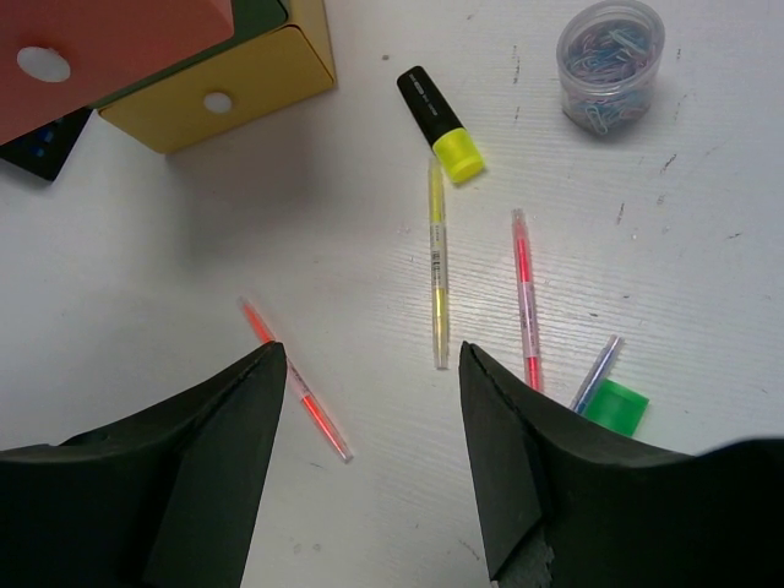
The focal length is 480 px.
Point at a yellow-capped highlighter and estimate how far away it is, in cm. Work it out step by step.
Pixel: (453, 146)
Edges: (424, 133), (455, 115)
Size in pixels = √((455 - 424)² + (133 - 115)²) = 36 px
Actual size ≈ 2.5 cm
Distance from the camera = focal length × actual size / size in pixels = 480 × 2.5 / 36 = 33.3 cm
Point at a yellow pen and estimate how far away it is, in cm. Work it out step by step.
Pixel: (439, 282)
Edges: (436, 159), (442, 369)
Size in pixels = √((442 - 436)² + (369 - 159)²) = 210 px
Actual size ≈ 15.5 cm
Distance from the camera = focal length × actual size / size in pixels = 480 × 15.5 / 210 = 35.4 cm
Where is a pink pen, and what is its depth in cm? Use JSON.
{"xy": [529, 327], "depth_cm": 30.2}
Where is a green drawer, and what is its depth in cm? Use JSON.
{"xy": [257, 17], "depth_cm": 32.6}
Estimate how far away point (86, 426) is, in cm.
40.9
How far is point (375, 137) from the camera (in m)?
0.381
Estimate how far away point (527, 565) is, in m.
0.080
